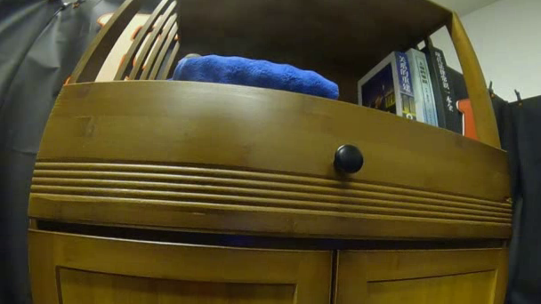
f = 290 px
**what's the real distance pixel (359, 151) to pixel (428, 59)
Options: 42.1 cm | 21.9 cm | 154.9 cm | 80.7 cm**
42.1 cm

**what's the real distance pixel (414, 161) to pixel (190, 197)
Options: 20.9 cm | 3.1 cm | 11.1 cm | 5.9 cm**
20.9 cm

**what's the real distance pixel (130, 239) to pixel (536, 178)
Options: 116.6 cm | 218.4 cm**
116.6 cm

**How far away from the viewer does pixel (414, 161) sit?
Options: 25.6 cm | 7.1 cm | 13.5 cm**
25.6 cm

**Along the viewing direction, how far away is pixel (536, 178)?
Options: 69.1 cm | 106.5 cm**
69.1 cm

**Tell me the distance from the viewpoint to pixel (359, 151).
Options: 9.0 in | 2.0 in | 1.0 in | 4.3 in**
9.0 in

